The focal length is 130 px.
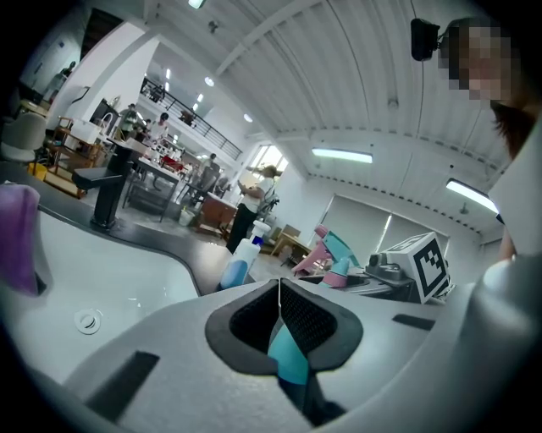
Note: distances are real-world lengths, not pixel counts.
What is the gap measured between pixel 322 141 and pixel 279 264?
300.9cm

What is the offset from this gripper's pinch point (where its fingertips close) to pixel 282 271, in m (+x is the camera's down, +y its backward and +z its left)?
(1.191, -2.649, -0.170)

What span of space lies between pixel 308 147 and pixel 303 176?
126.8 cm

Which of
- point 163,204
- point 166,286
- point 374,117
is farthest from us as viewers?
point 163,204

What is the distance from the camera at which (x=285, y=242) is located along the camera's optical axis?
3528 mm

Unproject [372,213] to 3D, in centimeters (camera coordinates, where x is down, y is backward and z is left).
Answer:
(-7.2, -299.1, -264.9)

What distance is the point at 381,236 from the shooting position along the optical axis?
8.941ft

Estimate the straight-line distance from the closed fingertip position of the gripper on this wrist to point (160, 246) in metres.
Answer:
0.333

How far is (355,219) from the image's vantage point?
3.211 m

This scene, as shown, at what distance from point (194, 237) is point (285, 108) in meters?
2.900

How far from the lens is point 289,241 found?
3.509 m

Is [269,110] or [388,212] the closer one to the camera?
[269,110]

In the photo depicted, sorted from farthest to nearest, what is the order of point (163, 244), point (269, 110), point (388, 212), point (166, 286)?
point (388, 212) → point (269, 110) → point (163, 244) → point (166, 286)

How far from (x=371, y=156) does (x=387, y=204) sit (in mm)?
1887

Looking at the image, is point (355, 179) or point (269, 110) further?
point (355, 179)

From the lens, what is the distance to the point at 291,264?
334.7 centimetres

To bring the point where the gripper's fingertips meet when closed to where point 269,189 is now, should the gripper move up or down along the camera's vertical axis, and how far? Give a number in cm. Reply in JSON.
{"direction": "up", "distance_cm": 41.2}

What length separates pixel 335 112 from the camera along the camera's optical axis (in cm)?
159.3

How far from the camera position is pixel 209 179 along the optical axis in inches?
99.55

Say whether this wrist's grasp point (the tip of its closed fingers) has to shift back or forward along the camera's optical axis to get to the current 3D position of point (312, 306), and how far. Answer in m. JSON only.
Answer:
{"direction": "back", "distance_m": 0.039}

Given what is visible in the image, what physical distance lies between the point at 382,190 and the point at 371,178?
568mm

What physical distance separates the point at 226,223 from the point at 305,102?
8.929ft

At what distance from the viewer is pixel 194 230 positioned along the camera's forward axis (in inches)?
85.71

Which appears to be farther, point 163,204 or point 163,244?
point 163,204

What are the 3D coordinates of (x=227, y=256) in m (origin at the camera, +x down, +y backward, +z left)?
(0.144, -0.429, 0.167)

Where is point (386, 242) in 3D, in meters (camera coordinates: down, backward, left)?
(0.667, -2.619, -2.850)

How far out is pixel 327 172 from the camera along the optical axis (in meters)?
3.551
